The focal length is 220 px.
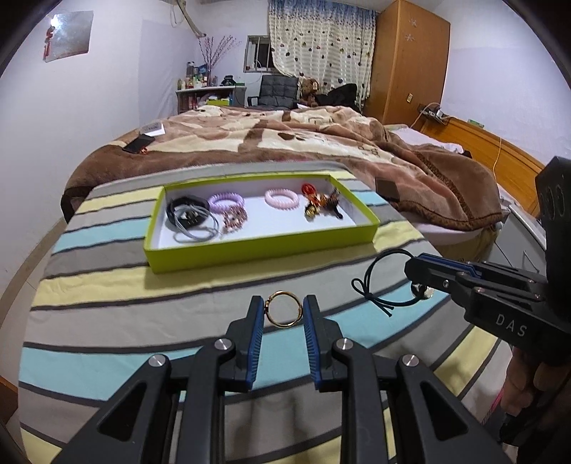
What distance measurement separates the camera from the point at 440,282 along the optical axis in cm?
11.9

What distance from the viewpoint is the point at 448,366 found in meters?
0.14

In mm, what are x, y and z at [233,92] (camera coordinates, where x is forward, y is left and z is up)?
(1914, 523, 1655)

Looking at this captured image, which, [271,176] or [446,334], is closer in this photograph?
[446,334]

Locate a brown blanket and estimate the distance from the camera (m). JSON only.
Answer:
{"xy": [286, 143], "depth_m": 0.800}

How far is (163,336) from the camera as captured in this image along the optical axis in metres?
0.16

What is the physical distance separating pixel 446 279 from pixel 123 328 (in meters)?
0.26

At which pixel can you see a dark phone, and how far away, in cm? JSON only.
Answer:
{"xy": [137, 145], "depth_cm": 67.0}

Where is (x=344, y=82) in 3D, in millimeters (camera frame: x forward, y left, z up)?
(2006, -735, 1932)

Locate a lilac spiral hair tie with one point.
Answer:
(226, 201)

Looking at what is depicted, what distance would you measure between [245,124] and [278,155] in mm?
443

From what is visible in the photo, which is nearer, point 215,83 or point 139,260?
point 139,260

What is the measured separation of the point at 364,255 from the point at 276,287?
0.12 m

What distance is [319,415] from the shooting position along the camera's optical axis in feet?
0.40

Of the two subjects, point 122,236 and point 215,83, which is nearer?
point 122,236

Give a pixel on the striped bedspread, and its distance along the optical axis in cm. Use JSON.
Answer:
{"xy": [107, 278], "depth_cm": 18.7}

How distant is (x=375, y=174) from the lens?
69.9 cm

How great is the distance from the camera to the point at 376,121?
1.19 m

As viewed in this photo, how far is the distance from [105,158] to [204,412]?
34.10 inches

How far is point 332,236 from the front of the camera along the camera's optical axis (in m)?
0.25

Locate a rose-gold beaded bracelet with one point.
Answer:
(234, 218)

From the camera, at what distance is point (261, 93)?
7.006 feet

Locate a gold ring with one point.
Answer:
(284,309)
